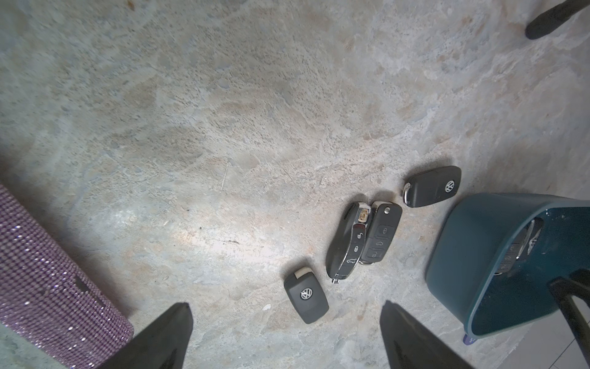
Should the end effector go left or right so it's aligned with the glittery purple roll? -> Left, I think.
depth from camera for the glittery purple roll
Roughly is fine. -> Roughly 12 cm.
